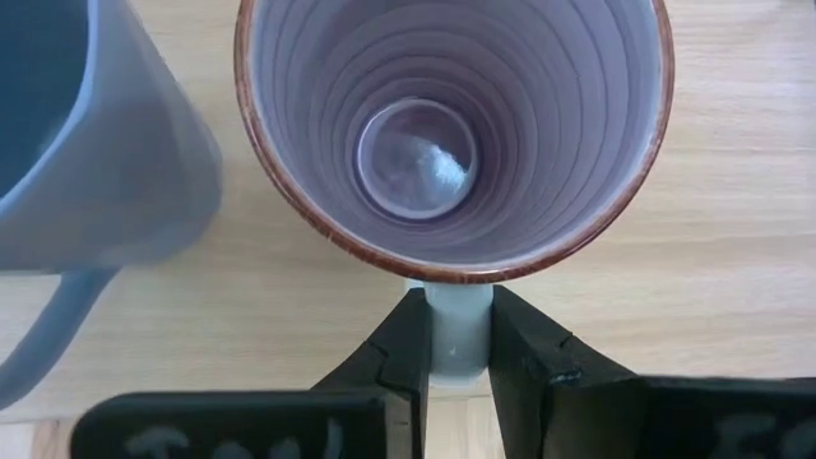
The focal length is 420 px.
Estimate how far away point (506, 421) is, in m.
0.09
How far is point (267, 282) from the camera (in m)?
0.17
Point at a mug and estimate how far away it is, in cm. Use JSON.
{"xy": [457, 119], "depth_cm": 16.3}
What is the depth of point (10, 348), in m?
0.16
